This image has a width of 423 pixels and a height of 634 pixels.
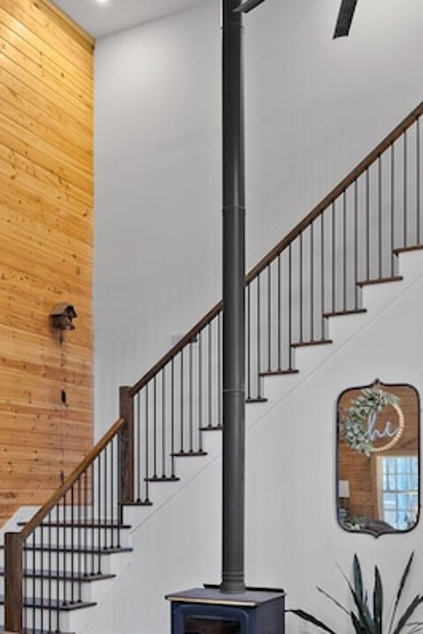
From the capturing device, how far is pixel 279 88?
7870 mm

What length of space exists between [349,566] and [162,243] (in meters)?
3.85

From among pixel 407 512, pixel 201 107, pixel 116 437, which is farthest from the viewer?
pixel 201 107

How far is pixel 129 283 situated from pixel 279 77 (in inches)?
89.7

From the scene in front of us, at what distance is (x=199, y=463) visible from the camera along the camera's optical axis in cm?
609

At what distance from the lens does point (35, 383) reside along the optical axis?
732 centimetres

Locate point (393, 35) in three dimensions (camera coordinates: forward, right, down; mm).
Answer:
(7298, 1496, -2217)

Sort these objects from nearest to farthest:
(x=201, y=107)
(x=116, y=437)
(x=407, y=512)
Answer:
(x=407, y=512) < (x=116, y=437) < (x=201, y=107)

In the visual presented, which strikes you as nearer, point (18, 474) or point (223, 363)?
point (223, 363)

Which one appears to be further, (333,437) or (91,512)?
(91,512)

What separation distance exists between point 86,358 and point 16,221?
1445 mm

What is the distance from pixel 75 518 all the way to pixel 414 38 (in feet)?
15.5

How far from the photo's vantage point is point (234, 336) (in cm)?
545

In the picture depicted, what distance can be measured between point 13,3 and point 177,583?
5160mm

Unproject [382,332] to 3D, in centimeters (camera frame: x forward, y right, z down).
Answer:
(573, 118, 13)

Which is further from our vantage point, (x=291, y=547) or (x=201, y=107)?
(x=201, y=107)

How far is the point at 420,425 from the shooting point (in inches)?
214

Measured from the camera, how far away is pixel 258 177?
7.82 meters

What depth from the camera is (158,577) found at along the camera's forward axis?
235 inches

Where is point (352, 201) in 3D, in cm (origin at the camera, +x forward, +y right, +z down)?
(730, 120, -94)

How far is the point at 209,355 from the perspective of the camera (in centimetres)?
745

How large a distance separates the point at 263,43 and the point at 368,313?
10.9 feet

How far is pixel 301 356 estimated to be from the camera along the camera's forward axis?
5.99m
